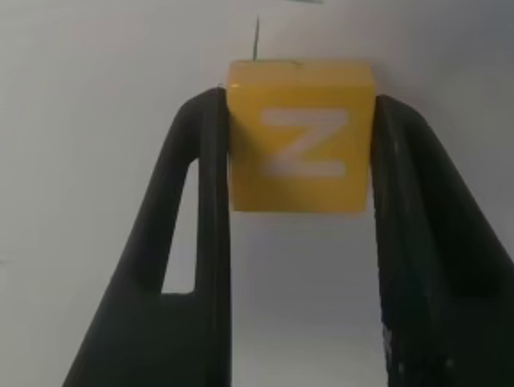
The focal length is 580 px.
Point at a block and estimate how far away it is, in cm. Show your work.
Pixel: (302, 100)
Edges: (301, 61), (301, 212)
Span in pixels = 212 - 61 = 151 px
Physical span ≈ 3.3 cm
Distance from the camera = focal length * physical span / span in pixels = 580 * 3.3 / 151 = 12.7 cm
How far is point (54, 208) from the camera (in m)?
0.156
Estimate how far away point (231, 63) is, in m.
0.136
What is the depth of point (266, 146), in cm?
12.3
